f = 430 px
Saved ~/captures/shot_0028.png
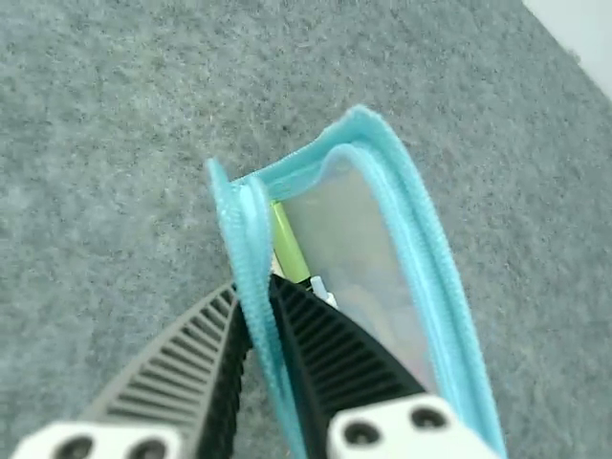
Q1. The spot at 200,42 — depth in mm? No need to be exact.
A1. 204 millimetres.

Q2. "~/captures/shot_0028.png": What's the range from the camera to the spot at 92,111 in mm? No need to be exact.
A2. 183 millimetres.

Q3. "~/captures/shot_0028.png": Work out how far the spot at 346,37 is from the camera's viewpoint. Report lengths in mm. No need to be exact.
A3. 234 millimetres.

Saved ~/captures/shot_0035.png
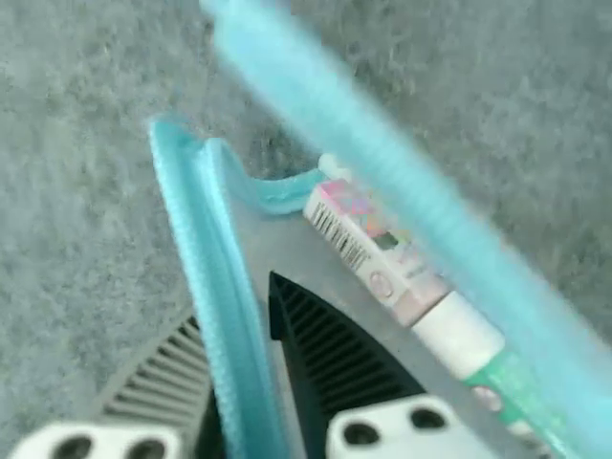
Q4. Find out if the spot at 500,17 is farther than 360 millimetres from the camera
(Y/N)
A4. N.

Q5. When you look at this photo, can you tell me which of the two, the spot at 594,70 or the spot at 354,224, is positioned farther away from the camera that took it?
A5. The spot at 594,70.

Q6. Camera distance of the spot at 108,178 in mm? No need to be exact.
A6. 161 millimetres.

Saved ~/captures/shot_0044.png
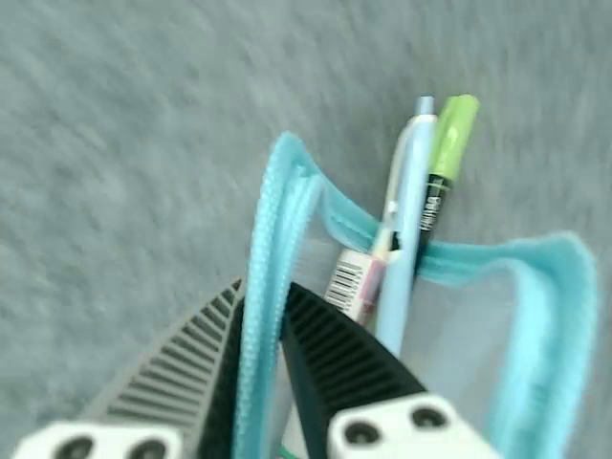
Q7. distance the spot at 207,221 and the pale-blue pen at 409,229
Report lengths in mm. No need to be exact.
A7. 76 millimetres.

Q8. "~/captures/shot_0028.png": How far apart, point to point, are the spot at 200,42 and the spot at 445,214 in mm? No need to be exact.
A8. 158 millimetres.

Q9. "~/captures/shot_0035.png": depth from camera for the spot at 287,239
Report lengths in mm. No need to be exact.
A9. 165 millimetres.

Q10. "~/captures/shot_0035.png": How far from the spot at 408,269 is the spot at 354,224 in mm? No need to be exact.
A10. 25 millimetres.

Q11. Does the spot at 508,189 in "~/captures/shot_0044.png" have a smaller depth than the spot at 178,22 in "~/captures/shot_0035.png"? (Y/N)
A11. N.

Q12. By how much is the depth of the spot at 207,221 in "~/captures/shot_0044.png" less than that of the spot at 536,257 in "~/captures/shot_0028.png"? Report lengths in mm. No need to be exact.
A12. 106 millimetres.

